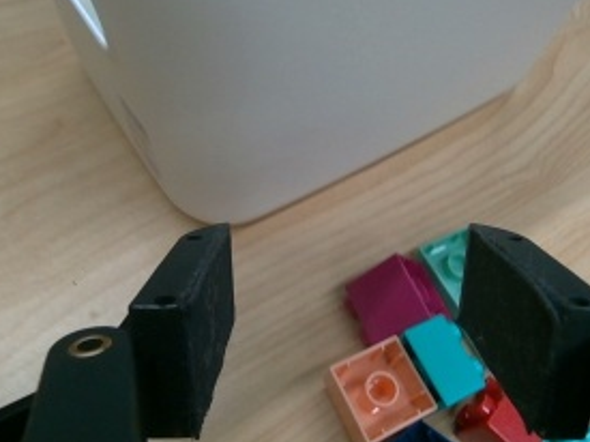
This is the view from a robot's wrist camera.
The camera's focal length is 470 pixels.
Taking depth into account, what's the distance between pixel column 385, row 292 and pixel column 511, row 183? 4.9 in
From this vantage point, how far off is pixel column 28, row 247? 8.6 in
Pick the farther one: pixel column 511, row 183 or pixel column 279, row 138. pixel column 511, row 183
